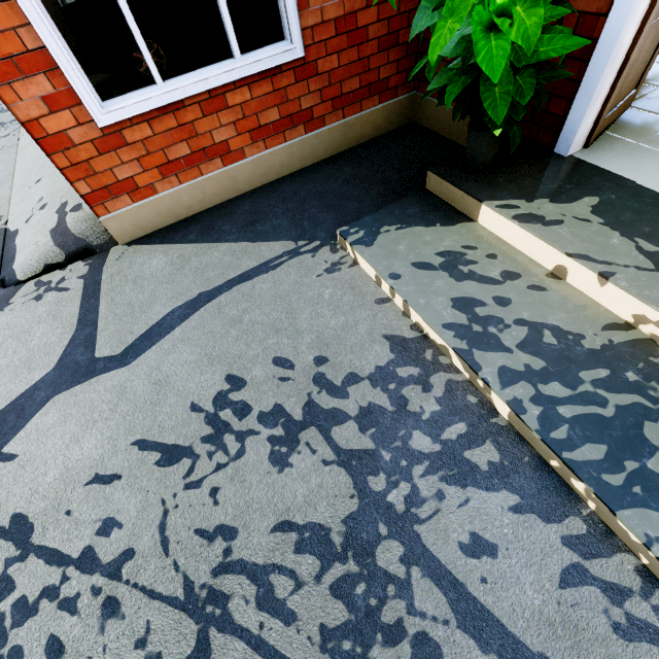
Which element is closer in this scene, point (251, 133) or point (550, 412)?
point (550, 412)

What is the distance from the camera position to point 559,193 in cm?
258

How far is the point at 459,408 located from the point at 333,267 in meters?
1.58

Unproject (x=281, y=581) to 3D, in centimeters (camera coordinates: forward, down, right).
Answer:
(168, 128, -24)

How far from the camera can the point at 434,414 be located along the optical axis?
206 cm

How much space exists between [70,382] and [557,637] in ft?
11.1

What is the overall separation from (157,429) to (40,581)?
0.93 meters

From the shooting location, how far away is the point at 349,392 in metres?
2.22

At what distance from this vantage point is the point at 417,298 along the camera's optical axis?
2.42 metres

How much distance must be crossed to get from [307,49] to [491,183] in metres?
2.22

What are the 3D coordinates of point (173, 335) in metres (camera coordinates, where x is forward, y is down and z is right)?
(2.74, 0.05, -1.30)

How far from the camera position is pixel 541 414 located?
1.83m

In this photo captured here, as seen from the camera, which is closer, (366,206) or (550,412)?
(550,412)

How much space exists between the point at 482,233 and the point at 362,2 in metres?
2.57

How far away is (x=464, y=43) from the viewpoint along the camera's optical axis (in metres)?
1.99

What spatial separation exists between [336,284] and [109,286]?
224 cm

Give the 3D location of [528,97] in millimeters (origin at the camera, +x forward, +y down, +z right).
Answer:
(2020, -1423, 1221)

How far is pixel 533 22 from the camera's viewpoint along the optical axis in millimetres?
1508

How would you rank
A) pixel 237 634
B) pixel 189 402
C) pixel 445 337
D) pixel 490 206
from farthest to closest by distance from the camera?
pixel 490 206
pixel 189 402
pixel 445 337
pixel 237 634

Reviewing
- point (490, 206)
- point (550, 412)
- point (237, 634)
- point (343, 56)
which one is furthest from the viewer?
point (343, 56)

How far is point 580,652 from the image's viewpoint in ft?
4.58

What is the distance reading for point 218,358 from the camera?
8.32 feet

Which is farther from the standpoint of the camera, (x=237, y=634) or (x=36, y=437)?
(x=36, y=437)
